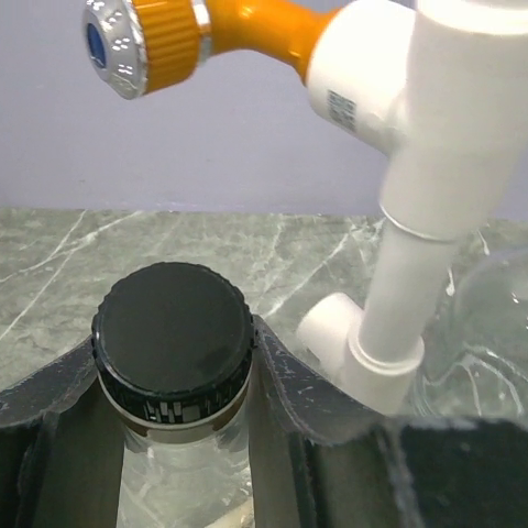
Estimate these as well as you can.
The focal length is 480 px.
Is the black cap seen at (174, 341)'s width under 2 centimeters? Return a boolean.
False

